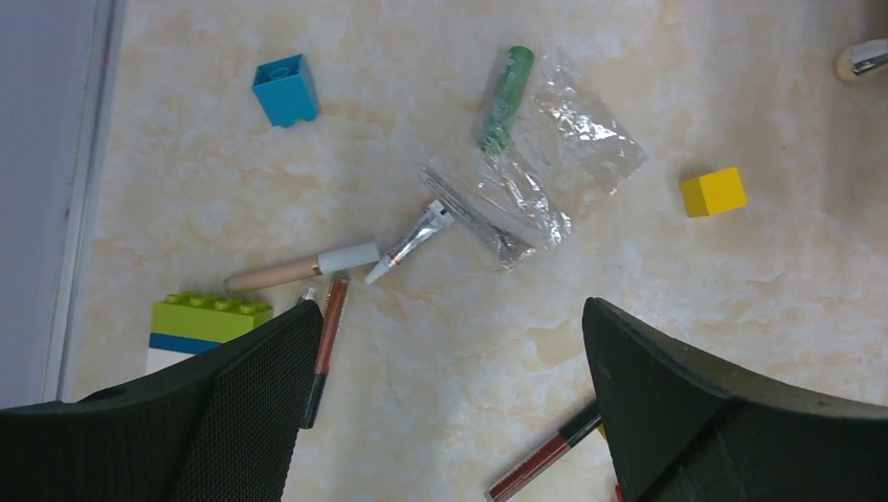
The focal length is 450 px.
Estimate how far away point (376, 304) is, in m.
0.31
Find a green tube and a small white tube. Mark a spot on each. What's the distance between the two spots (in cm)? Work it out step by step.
Green tube: at (519, 62), depth ~ 28.6 cm
Small white tube: at (436, 219), depth ~ 29.8 cm
Gap across the image ~ 11.2 cm
Depth gap = 29.8 - 28.6 = 1.2 cm
Total distance = sqrt(gap across the image**2 + depth gap**2) = sqrt(11.2**2 + 1.2**2) = 11.3 cm
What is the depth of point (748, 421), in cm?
6.7
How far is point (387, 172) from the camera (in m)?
0.30
